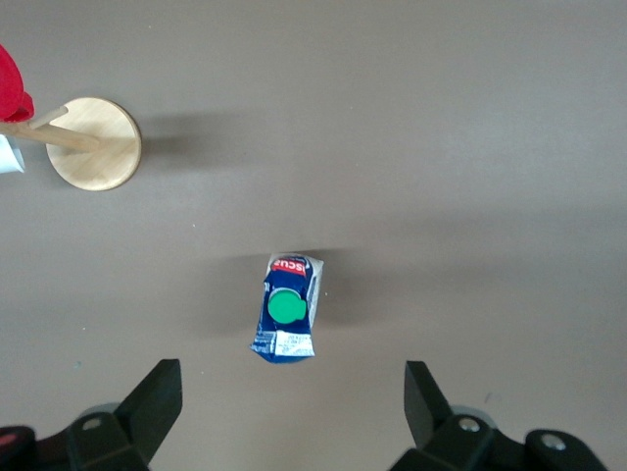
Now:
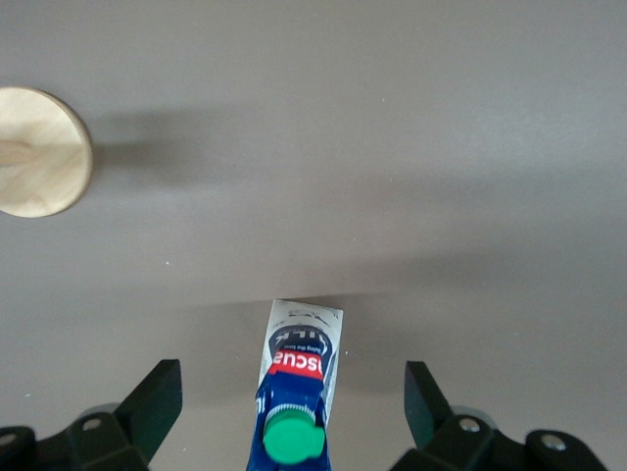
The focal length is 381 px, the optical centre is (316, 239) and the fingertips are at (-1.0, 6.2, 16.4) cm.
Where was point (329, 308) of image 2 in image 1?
[313, 258]
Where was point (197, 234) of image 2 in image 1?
[216, 204]
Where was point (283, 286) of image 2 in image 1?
[280, 243]
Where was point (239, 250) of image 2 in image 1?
[247, 216]
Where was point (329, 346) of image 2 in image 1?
[310, 268]
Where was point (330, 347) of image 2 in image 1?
[311, 269]
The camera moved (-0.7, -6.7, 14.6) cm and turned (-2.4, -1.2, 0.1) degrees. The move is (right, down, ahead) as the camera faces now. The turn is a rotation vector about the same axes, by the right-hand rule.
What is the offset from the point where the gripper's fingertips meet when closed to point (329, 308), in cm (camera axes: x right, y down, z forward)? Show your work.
In image 1: (313, 258)
Lens distortion: small
Without the rotation = (313, 258) rotated by (2.4, 1.2, -0.1) degrees = (321, 242)
Disparity in y = 242 - 308 = -66 px
Pixels from centre = 242 - 239 = 3 px
Depth = (focal length * move down - pixels from centre * move ahead) / disparity = (381 * (-6.7) - 3 * 14.6) / (-66) = (-2552.7 - 43.8) / (-66) = -2596.5 / (-66) = 39.3 cm
Right of the camera = (x - centre x) * depth / focal length = (329 - 316) * 39.3 / 381 = 1.3 cm
Down from the camera = (y - centre y) * depth / focal length = (308 - 239) * 39.3 / 381 = 7.1 cm
Offset = (right, down, depth) - fingertips = (1.3, 7.1, 39.3) - (-1.0, 6.2, 16.4) = (2.3, 0.9, 22.9) cm
If I closed now, would that point be between the fingertips? no
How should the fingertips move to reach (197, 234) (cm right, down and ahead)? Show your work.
In image 1: (216, 204)
Lens distortion: small
Without the rotation = (216, 204) rotated by (2.4, 1.2, -0.1) degrees = (224, 188)
Disparity in y = 188 - 234 = -46 px
Pixels from centre = 188 - 239 = -51 px
Depth = (focal length * move down - pixels from centre * move ahead) / disparity = (381 * (-6.7) - (-51) * 14.6) / (-46) = (-2552.7 - (-744.6)) / (-46) = -1808.1 / (-46) = 39.3 cm
Right of the camera = (x - centre x) * depth / focal length = (197 - 316) * 39.3 / 381 = -12.3 cm
Down from the camera = (y - centre y) * depth / focal length = (234 - 239) * 39.3 / 381 = -0.5 cm
Offset = (right, down, depth) - fingertips = (-12.3, -0.5, 39.3) - (-1.0, 6.2, 16.4) = (-11.3, -6.7, 22.9) cm
If I closed now, would that point be between the fingertips? no
